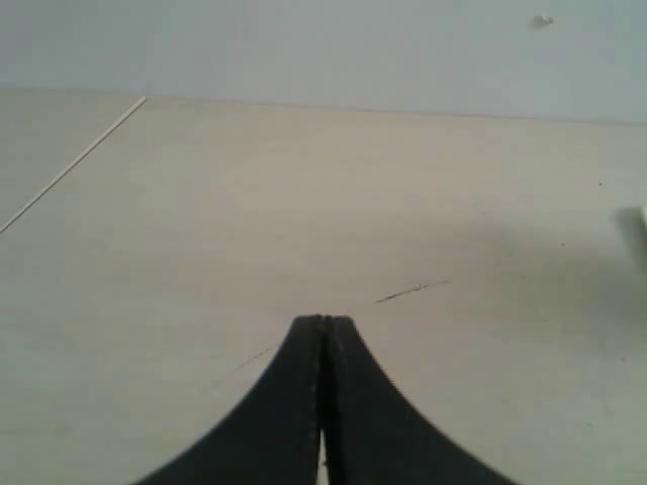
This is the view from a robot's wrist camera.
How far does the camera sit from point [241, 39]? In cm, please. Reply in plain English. In this image, the depth of point [241, 39] is roughly 63.6cm.
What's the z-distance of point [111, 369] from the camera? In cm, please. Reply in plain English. Relative to the camera, point [111, 369] sits at a depth of 32.5cm.
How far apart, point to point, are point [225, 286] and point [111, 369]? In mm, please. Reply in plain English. The straight-line distance between point [225, 286] and point [111, 369] is 99mm.
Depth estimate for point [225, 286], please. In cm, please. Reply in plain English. From where the picture was taken, point [225, 286] is about 39.0cm away.
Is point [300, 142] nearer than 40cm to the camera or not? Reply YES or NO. NO.
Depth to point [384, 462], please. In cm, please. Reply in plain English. Point [384, 462] lies at roughly 6.3cm from the camera.
